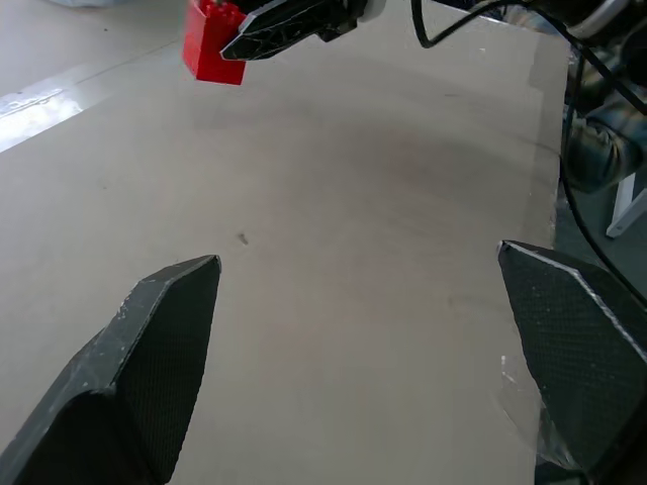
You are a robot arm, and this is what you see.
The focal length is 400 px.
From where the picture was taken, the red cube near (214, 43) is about 24.9 centimeters away.
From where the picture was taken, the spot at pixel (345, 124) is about 31.4 centimeters away.
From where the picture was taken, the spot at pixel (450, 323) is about 19.8 centimeters away.
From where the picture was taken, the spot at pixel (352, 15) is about 24.2 centimeters away.
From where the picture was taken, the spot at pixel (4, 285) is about 17.2 centimeters away.
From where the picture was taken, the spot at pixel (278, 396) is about 15.7 centimeters away.
